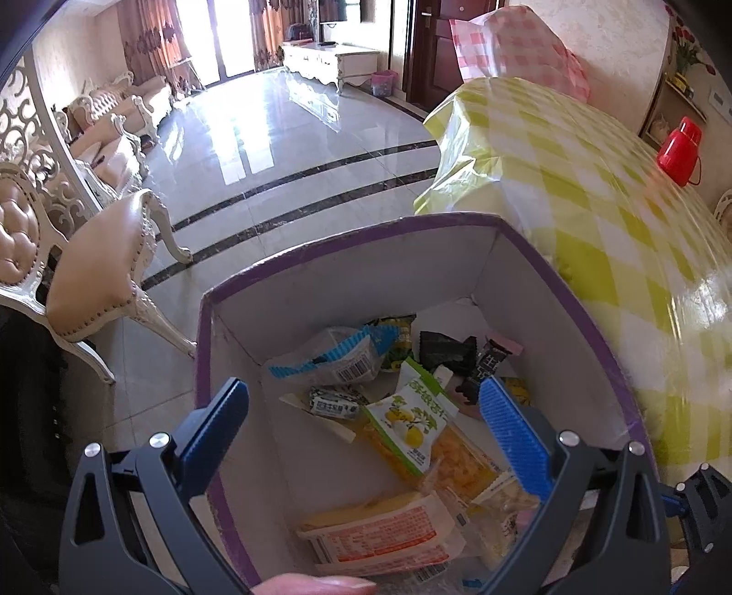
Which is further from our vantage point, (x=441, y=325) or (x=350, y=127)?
(x=350, y=127)

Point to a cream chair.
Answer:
[91, 269]

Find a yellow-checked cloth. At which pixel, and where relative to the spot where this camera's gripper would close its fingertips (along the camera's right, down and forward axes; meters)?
(594, 192), offset (0.270, -0.163, 0.100)

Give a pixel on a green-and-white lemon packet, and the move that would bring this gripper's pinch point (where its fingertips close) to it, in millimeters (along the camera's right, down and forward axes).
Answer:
[411,425], offset (30, 46, 38)

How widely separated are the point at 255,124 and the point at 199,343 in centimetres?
263.6

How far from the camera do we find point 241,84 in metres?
2.959

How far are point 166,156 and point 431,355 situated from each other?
2.860m

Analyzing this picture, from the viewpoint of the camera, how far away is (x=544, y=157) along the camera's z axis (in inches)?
10.12

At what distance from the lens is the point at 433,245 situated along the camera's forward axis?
9.00 inches

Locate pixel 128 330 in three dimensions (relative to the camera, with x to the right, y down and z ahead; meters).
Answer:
(-1.158, 0.142, 1.013)

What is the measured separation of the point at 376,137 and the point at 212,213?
4.182 ft

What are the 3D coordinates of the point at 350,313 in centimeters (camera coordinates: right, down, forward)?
(-1.3, 1.1, 25.2)

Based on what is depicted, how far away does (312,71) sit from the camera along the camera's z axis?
2.494 meters

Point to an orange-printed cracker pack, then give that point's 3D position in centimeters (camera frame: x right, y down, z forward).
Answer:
(379, 536), at (0.9, 14.4, 12.8)

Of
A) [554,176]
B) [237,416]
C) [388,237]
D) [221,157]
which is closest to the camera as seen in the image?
[237,416]

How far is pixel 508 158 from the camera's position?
0.796ft

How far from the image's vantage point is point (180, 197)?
1503mm

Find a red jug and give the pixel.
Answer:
[679, 150]

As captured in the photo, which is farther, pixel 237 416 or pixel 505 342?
pixel 505 342

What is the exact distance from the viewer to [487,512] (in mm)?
151

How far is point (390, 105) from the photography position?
2.225 metres

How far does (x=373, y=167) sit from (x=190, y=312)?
1313 mm
